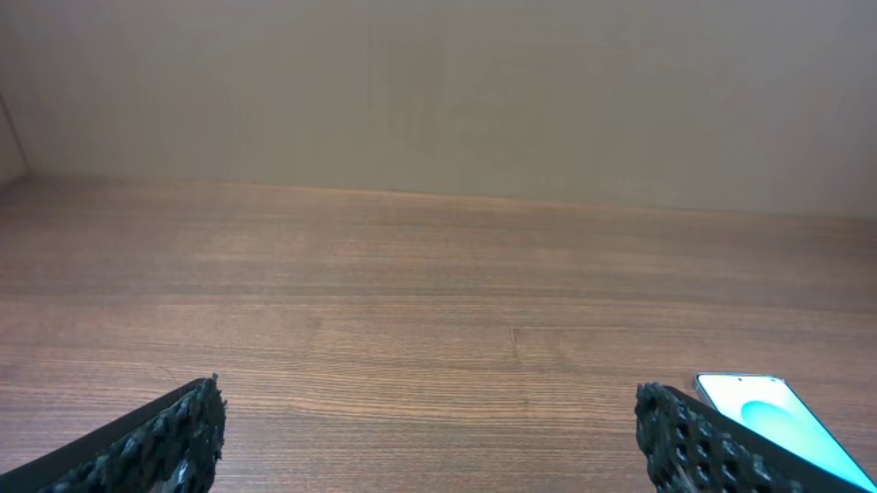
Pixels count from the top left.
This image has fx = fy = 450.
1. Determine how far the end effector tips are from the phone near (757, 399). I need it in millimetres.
336 mm
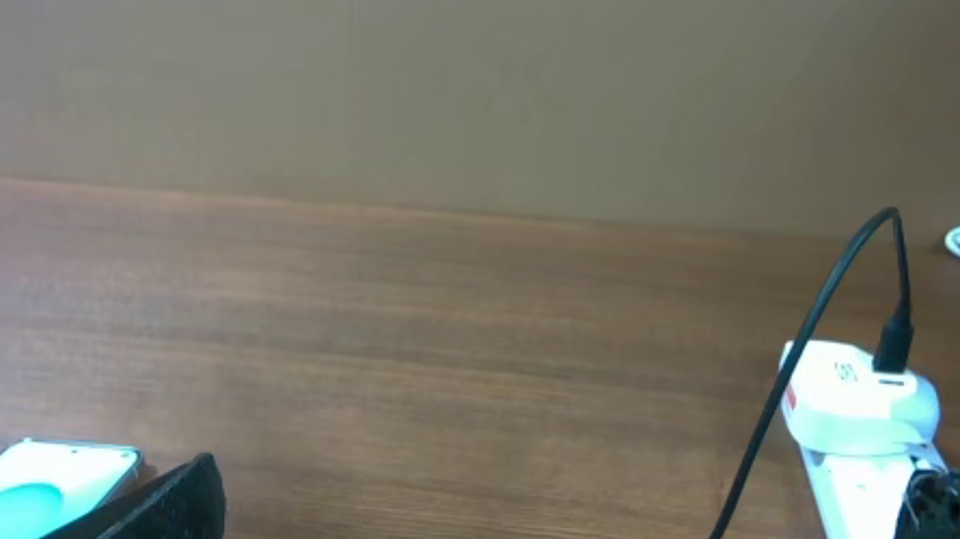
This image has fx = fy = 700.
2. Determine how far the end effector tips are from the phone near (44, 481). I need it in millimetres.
334 mm
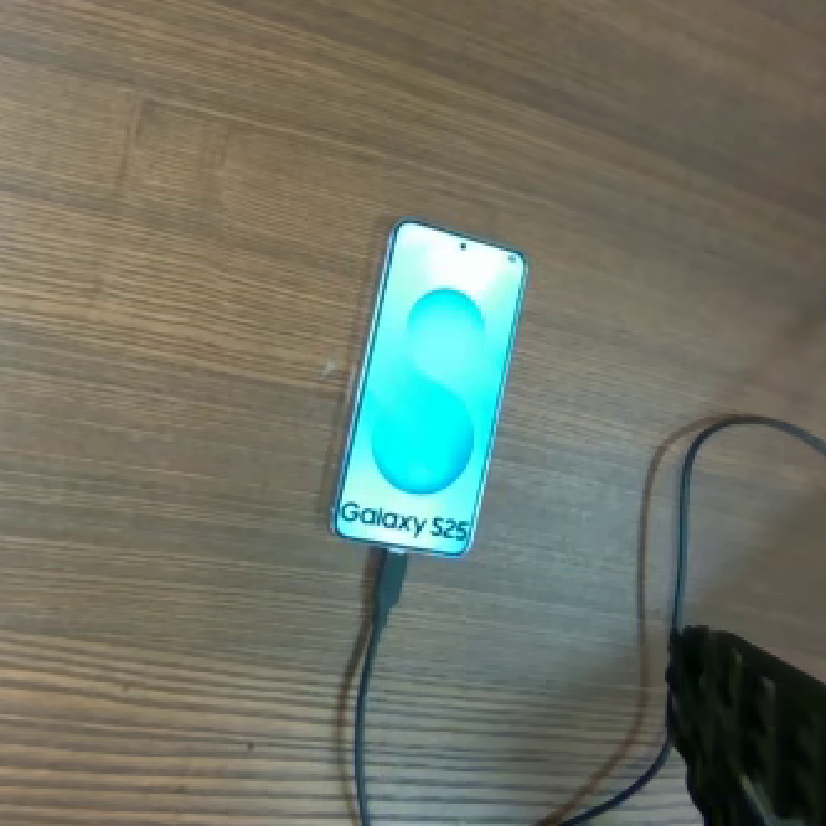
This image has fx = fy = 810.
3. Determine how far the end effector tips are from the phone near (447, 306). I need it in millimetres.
289 mm
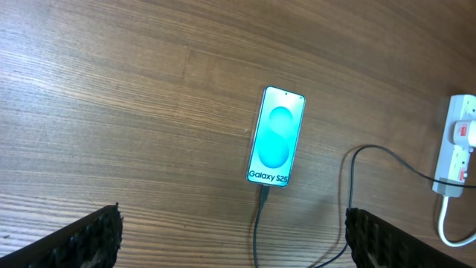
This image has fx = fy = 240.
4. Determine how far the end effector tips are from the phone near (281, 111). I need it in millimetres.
290 mm
